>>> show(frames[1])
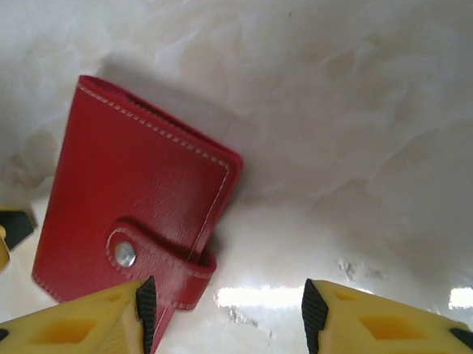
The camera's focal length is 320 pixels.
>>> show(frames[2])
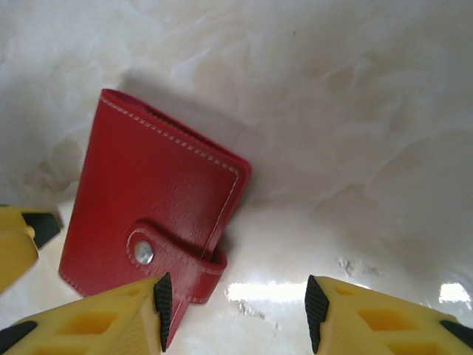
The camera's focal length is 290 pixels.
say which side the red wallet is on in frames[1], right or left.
left
